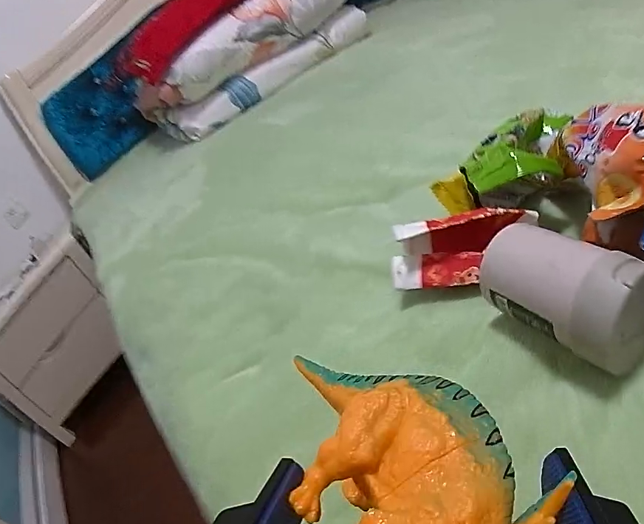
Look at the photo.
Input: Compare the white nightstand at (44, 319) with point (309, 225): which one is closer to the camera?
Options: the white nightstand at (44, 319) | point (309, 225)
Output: point (309, 225)
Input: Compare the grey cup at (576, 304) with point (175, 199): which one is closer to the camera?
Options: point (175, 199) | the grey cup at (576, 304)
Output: the grey cup at (576, 304)
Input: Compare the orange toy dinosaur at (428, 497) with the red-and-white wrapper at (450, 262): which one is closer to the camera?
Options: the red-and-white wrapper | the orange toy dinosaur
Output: the orange toy dinosaur
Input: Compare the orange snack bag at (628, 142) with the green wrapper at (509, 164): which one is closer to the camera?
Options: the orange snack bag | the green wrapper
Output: the orange snack bag
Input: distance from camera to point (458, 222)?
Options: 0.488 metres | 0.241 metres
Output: 0.241 metres
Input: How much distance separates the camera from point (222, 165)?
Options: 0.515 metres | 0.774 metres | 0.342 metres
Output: 0.774 metres
